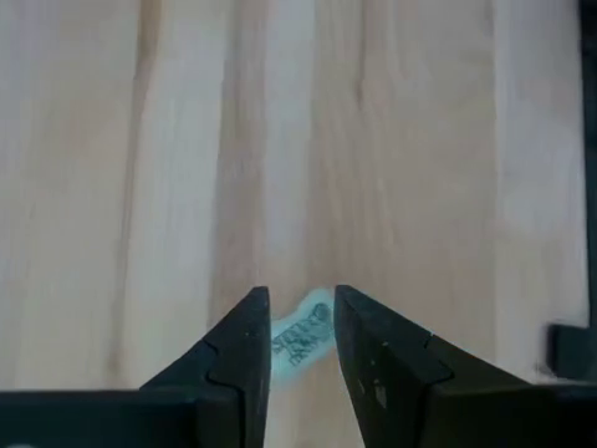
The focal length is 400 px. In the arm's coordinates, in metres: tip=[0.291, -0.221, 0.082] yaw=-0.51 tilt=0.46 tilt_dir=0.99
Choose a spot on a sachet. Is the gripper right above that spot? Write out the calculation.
Sachet: pixel (305, 329)
Going straight down, the gripper lands at: (278, 288)
Gap right in the picture ~ 0.012 m
Gap up in the picture ~ -0.018 m
Picture right, in the arm's axes = (cos(yaw), sin(yaw)) = (cos(-0.51), sin(-0.51)) = (0.873, -0.488)
Picture up, in the arm's axes = (-sin(yaw), cos(yaw)) = (0.488, 0.873)
Move = gap right * picture right + gap up * picture up = 0.012 * (0.873, -0.488) + (-0.018) * (0.488, 0.873) = (0.002, -0.022) m
Target = tip + move = (0.291, -0.221) + (0.002, -0.022) = (0.293, -0.243) m
Distance to move = sqrt(0.002**2 + (-0.022)**2) = 0.022 m
Lined up (within 0.02 m)? 0.022 >= 0.02, so no
